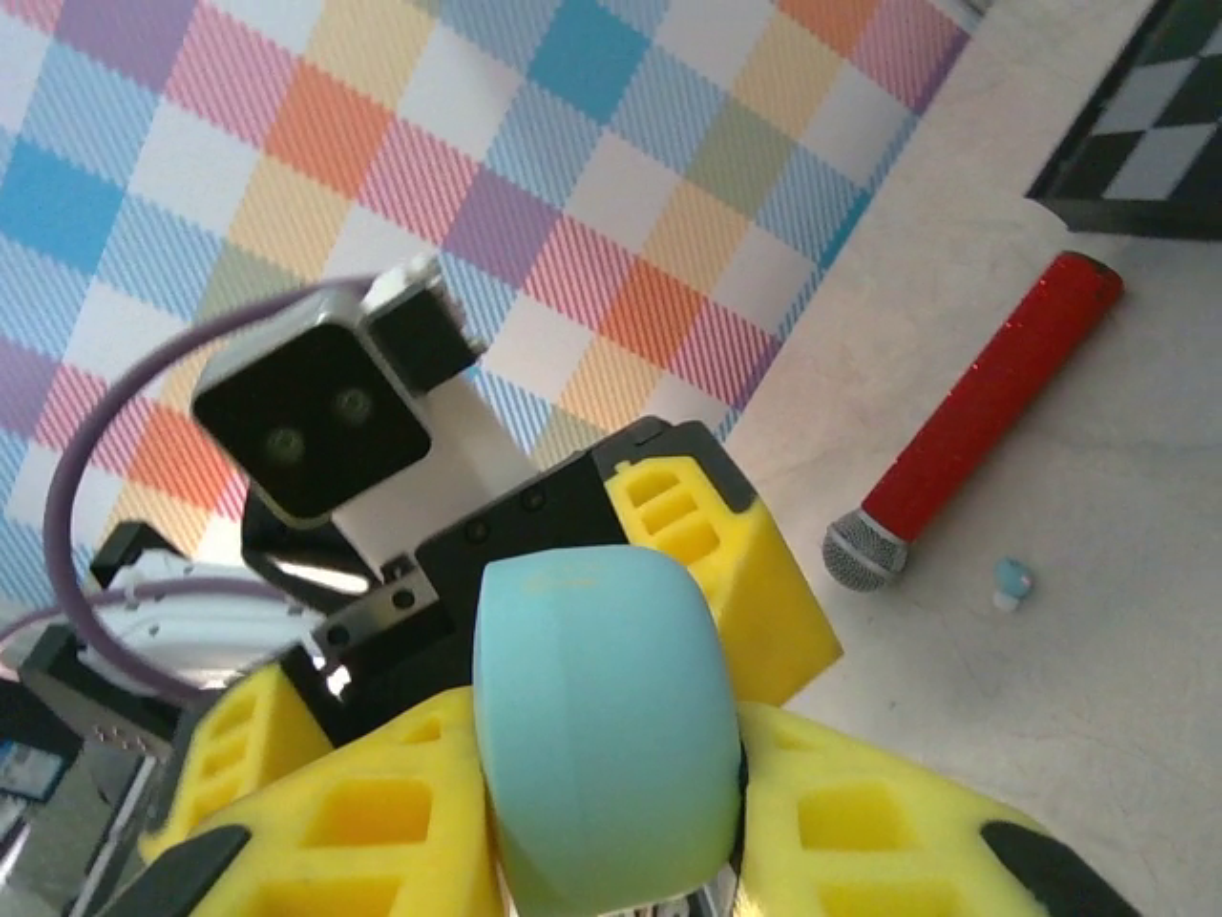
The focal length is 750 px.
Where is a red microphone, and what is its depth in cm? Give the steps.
Location: (974, 409)
Edge pixels: (839, 579), (1104, 263)
Size in the image = √((1104 - 839)² + (579 - 263)²) = 412 px
True size ≈ 22.8 cm
Distance = focal length × true size / size in the image = 750 × 22.8 / 412 = 41.5 cm
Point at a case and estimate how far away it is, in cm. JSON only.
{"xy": [602, 726], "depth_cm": 6.9}
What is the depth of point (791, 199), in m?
0.768
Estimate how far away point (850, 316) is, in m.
0.665
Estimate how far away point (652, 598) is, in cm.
7.7
